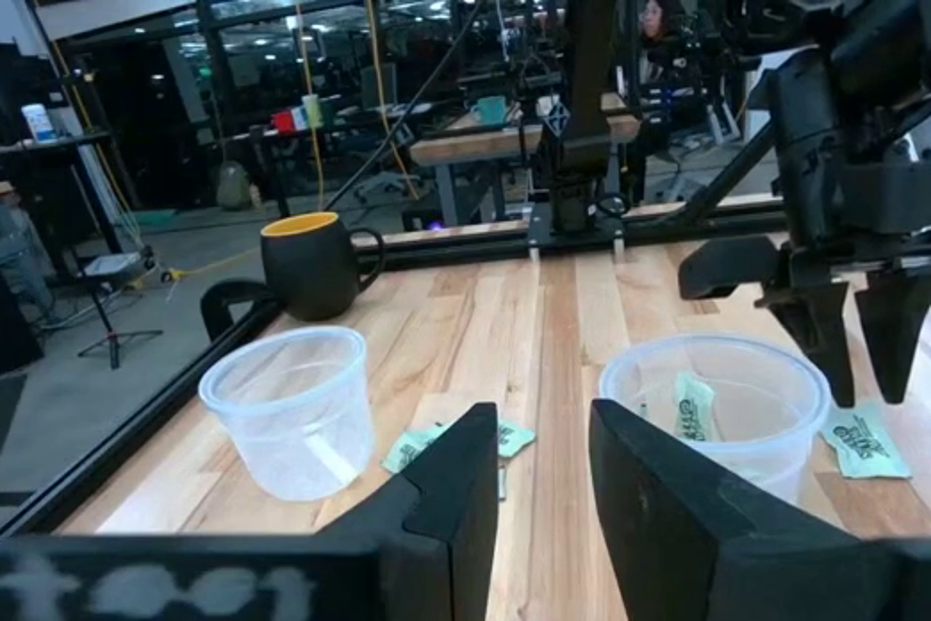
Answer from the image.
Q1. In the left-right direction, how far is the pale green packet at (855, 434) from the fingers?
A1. For the pale green packet at (855, 434): 0.214m to the right.

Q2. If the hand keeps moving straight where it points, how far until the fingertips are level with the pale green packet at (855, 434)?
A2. Roughly 0.219m.

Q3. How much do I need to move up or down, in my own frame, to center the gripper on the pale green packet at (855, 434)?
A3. 0.130m down in the tool frame.

